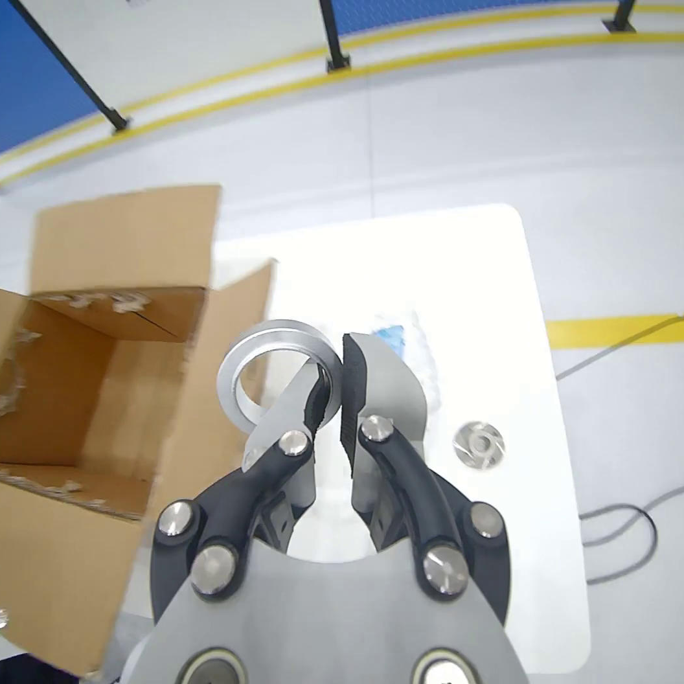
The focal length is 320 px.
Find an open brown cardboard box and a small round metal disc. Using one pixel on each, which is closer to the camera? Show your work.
Open brown cardboard box: at (56, 388), depth ≈ 45.1 cm
Small round metal disc: at (478, 445), depth ≈ 37.3 cm
Compare the depths: 37.3 < 45.1
Closer to the camera: small round metal disc
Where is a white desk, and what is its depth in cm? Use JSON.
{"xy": [490, 273], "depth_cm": 43.9}
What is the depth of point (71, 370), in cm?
47.1
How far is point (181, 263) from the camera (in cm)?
34.2
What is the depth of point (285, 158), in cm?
150.9
